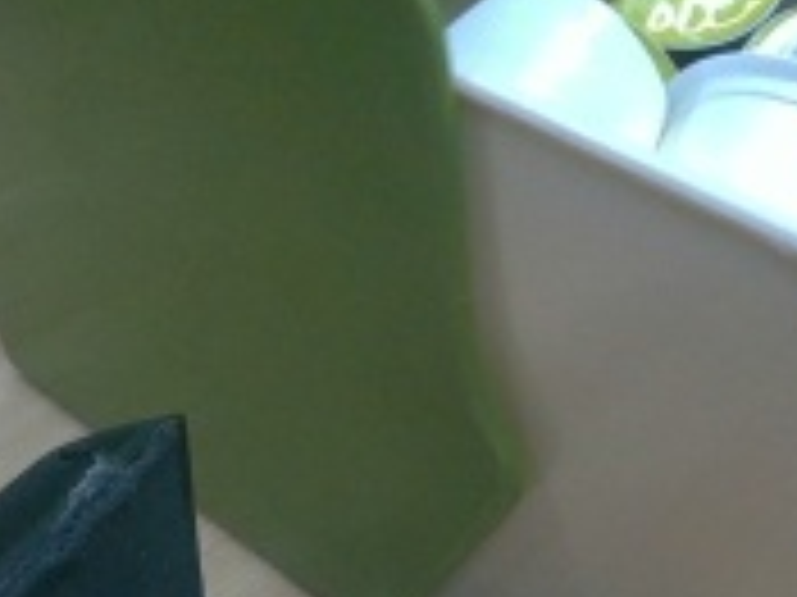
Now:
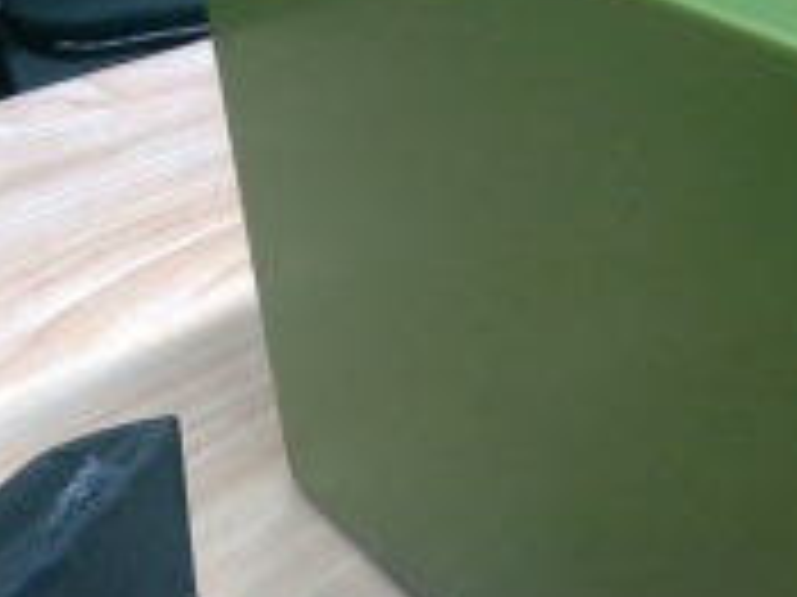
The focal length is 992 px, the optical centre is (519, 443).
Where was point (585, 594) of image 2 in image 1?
[213, 393]
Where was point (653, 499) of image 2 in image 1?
[218, 280]
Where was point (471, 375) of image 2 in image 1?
[83, 208]
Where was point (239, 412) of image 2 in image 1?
out of view
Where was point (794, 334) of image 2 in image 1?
[236, 96]
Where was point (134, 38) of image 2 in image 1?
out of view
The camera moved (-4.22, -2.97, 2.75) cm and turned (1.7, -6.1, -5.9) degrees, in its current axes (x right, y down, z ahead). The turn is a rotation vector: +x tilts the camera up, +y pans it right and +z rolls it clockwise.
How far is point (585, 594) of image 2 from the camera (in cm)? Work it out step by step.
Same point in image 1: (213, 393)
Lens distortion: small
Without the rotation = (213, 393) rotated by (-1.7, 6.1, 5.9) degrees = (331, 398)
Shift in x = 331 − 585 = -254 px
Pixels from centre = 331 − 519 = -188 px
Depth = (focal length × move right − pixels from centre × move ahead) / shift = (992 × (-4.22) − (-188) × 2.75) / (-254) = (-4186.24 − (-517)) / (-254) = -3669.24 / (-254) = 14.4 cm
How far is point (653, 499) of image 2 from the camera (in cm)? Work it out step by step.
Same point in image 1: (218, 280)
Lens distortion: small
Without the rotation = (218, 280) rotated by (-1.7, 6.1, 5.9) degrees = (347, 290)
Shift in x = 347 − 653 = -306 px
Pixels from centre = 347 − 519 = -172 px
Depth = (focal length × move right − pixels from centre × move ahead) / shift = (992 × (-4.22) − (-172) × 2.75) / (-306) = (-4186.24 − (-473)) / (-306) = -3713.24 / (-306) = 12.1 cm
